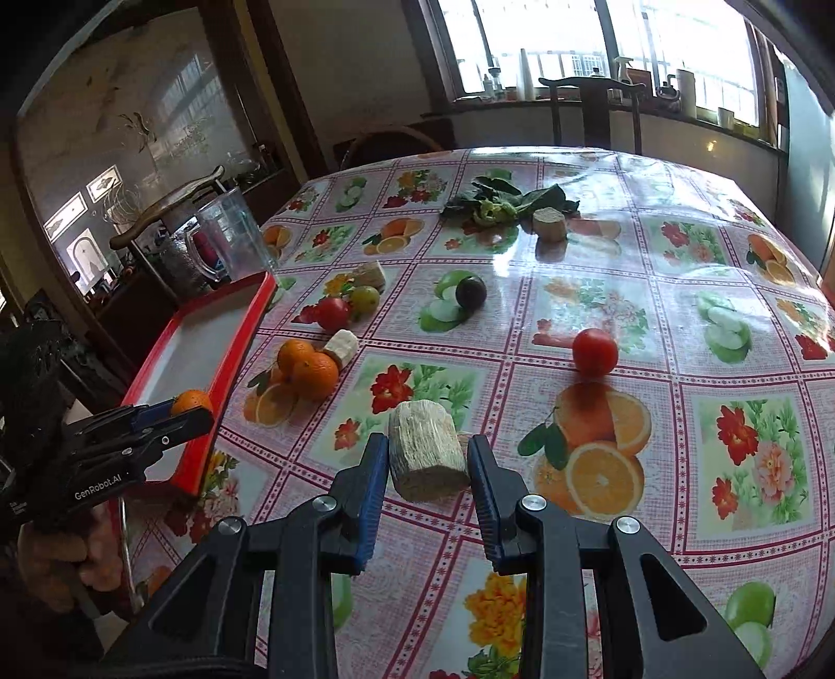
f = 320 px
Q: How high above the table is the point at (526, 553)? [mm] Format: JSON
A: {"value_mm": 92}
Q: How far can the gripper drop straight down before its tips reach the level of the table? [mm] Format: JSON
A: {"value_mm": 55}
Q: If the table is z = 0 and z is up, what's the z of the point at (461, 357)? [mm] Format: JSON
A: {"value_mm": 0}
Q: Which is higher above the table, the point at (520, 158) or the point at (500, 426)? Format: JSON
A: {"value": "point at (520, 158)"}
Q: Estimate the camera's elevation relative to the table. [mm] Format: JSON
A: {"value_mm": 172}
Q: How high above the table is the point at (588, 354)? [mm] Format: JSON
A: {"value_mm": 19}
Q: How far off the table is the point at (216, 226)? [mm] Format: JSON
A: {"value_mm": 109}
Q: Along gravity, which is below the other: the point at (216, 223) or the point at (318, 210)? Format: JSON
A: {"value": "point at (318, 210)"}
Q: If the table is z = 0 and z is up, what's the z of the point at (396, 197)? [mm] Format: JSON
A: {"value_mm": 23}
